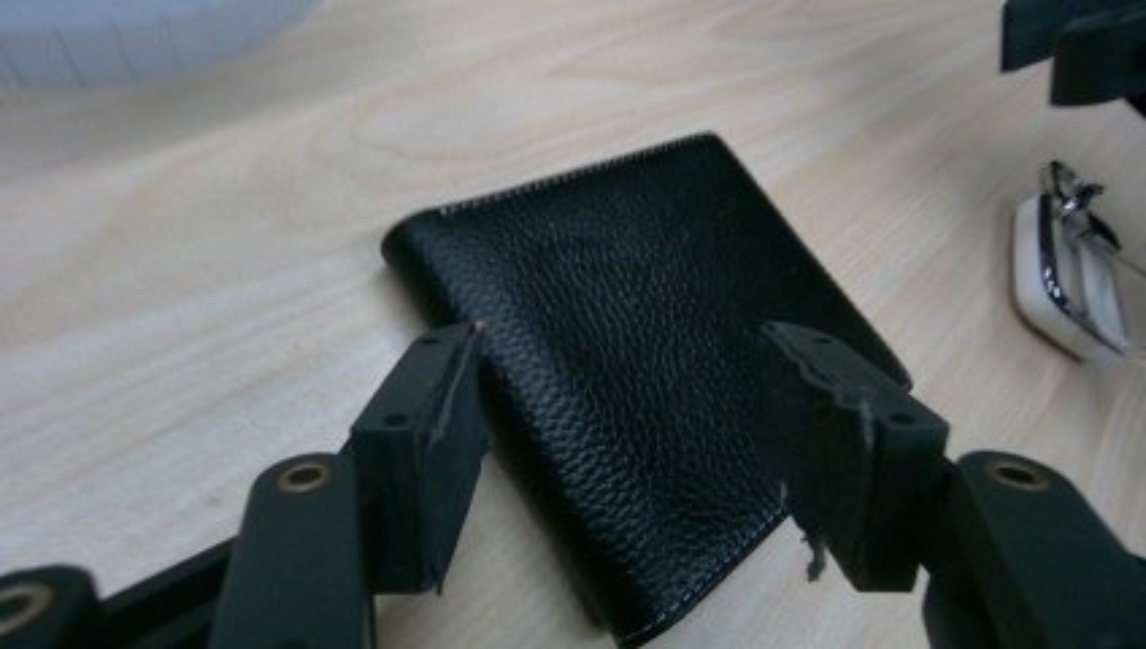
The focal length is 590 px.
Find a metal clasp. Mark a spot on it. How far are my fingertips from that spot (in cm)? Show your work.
Where the fingertips would meet: at (622, 363), depth ≈ 11.4 cm
Metal clasp: at (1077, 271), depth ≈ 21.9 cm
Ahead = object depth − fingertip depth = 21.9 − 11.4 = 10.5 cm
Right of the fingertips ≈ 18.0 cm
Down from the fingertips ≈ -2.7 cm
Total distance = √(ahead² + right² + down²) = √(10.5² + 18.0² + (-2.7)²) = 21.0 cm
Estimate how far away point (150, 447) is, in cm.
10.3
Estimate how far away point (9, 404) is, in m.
0.099
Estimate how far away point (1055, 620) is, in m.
0.046
